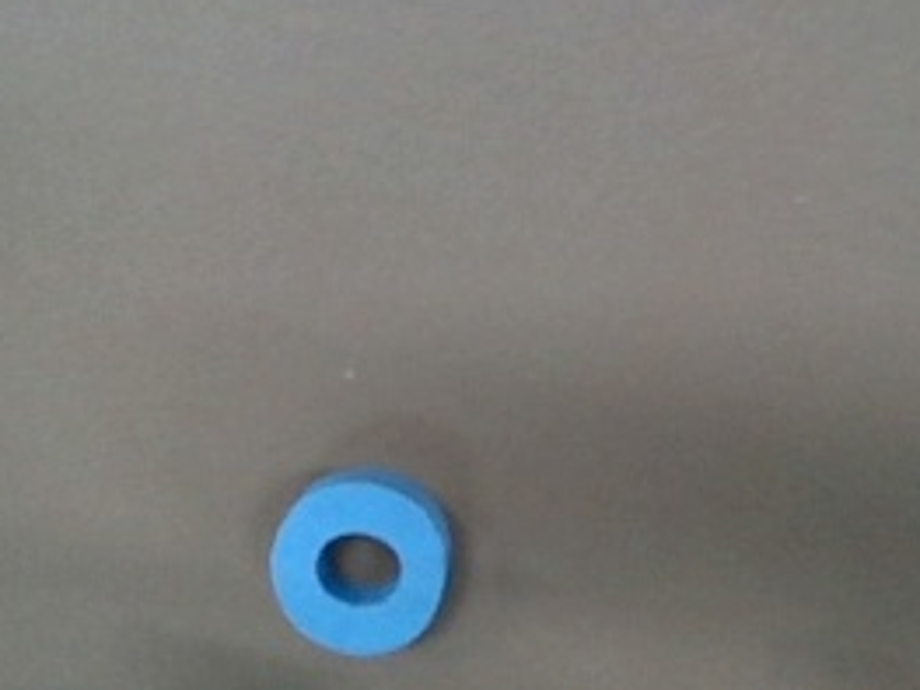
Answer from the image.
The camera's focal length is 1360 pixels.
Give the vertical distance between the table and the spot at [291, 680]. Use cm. approx. 0.0 centimeters
